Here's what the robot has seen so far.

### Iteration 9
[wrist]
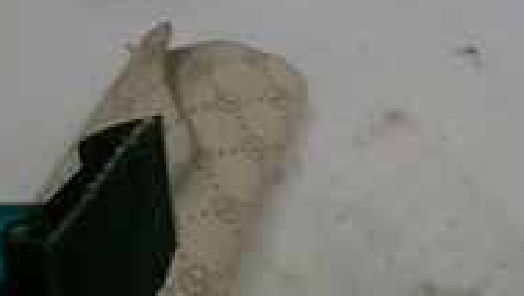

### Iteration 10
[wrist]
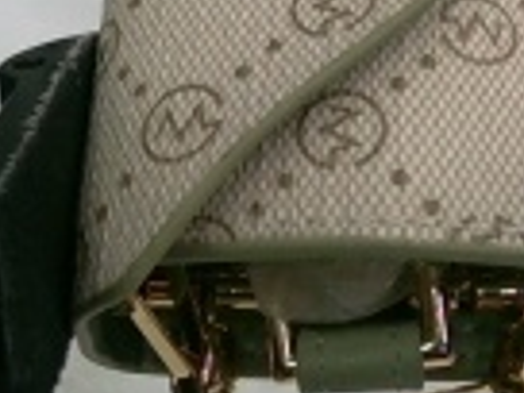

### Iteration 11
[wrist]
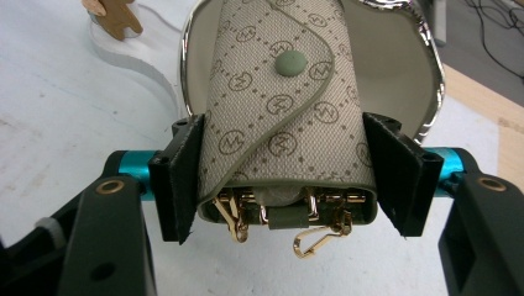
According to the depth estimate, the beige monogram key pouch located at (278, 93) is 9.4 centimeters from the camera.
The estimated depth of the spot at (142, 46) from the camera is 20.5 centimeters.
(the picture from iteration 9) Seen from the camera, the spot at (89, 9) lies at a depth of 28.3 centimeters.
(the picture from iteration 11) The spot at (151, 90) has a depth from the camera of 20.5 centimeters.
